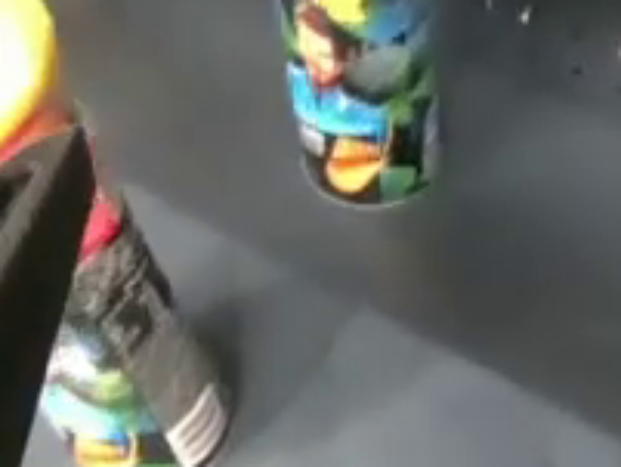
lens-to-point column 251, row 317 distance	0.466 meters
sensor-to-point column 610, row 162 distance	0.485 meters
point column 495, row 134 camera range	0.509 meters
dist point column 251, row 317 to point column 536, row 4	0.200 meters
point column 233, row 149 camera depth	0.539 meters
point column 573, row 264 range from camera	0.451 meters
